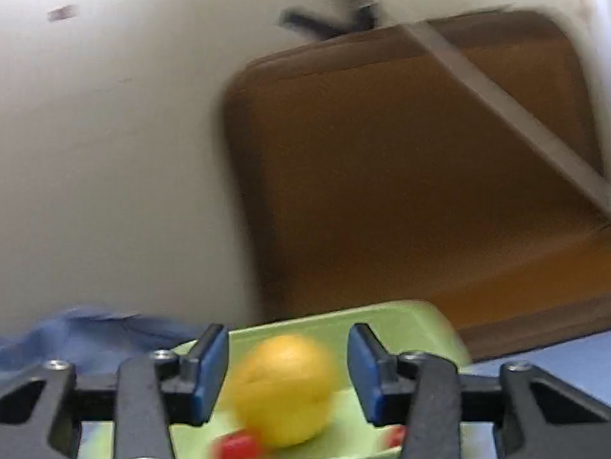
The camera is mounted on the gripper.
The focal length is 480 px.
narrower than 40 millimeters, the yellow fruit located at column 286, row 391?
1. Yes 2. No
2
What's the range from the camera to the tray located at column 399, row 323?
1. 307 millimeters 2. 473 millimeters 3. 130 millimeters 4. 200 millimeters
1
